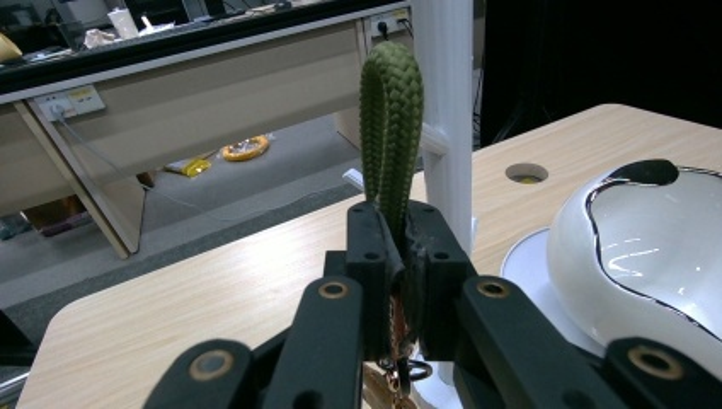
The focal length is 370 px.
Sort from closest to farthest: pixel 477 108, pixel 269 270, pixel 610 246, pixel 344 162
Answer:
pixel 610 246 < pixel 269 270 < pixel 477 108 < pixel 344 162

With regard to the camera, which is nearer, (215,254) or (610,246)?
(610,246)

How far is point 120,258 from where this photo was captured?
5.031 feet

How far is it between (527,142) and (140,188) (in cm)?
193.9

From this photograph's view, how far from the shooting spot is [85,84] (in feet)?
3.915

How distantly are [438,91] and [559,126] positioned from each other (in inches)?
19.67

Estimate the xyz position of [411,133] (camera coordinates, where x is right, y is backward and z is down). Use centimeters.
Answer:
(1.2, -8.7, -1.7)

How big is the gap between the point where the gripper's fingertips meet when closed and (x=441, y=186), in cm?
5.0

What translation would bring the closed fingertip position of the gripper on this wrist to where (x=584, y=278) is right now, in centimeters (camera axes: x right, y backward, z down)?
(12.0, -9.9, 3.5)

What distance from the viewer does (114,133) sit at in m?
1.313

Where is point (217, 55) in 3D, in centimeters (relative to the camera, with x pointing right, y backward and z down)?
(-52.5, -134.2, -54.5)

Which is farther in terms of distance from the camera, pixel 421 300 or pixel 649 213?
pixel 649 213

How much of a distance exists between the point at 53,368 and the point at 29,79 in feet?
3.206

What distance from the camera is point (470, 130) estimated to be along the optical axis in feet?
0.471

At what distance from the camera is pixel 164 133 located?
4.571 feet

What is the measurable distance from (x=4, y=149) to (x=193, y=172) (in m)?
0.939

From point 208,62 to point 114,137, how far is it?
0.430 meters

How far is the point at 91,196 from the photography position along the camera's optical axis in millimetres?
1365

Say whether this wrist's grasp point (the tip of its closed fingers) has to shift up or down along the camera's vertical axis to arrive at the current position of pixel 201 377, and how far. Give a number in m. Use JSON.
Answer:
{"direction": "down", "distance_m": 0.018}

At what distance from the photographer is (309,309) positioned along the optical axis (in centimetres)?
6.6

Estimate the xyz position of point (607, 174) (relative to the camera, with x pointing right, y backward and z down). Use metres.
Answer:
(0.154, -0.230, -0.019)

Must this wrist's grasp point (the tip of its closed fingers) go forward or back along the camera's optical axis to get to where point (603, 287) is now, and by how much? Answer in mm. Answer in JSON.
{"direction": "forward", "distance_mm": 88}

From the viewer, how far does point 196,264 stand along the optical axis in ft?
1.347

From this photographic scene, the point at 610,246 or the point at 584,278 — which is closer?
the point at 584,278

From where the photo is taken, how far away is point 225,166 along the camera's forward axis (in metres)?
2.113

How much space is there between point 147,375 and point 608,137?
1.963 ft

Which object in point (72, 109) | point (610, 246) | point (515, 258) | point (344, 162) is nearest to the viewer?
point (610, 246)
